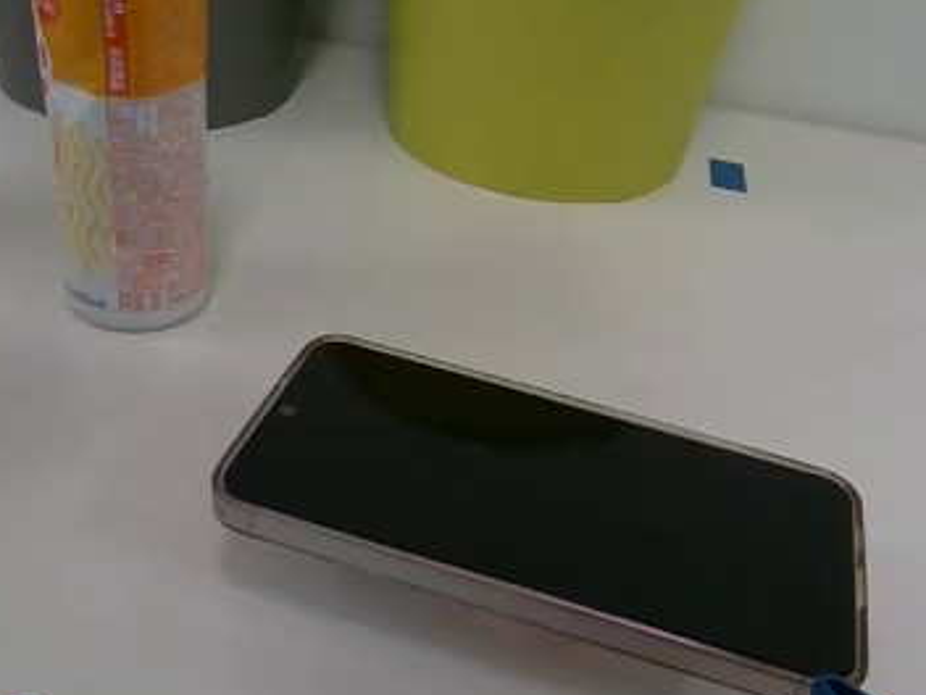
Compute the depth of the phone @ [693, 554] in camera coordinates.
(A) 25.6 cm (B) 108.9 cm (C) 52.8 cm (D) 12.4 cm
(A)

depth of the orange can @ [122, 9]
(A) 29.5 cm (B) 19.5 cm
(A)

